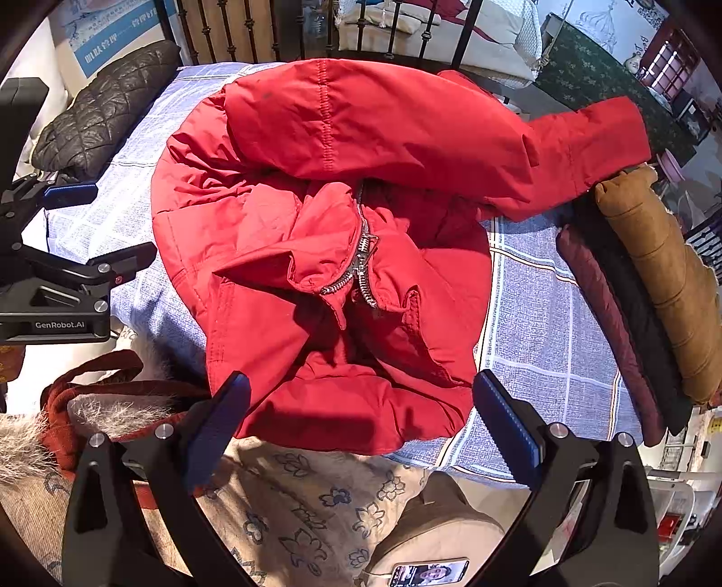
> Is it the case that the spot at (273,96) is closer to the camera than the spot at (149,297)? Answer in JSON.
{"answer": true}
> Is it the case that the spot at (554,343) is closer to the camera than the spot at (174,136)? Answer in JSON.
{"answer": false}
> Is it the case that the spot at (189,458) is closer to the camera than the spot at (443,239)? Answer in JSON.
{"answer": true}
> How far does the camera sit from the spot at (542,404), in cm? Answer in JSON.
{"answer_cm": 27.2}
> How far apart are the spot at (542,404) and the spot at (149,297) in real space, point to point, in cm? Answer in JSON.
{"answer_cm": 51.0}
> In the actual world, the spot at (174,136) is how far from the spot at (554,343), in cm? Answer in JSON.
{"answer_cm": 54.7}
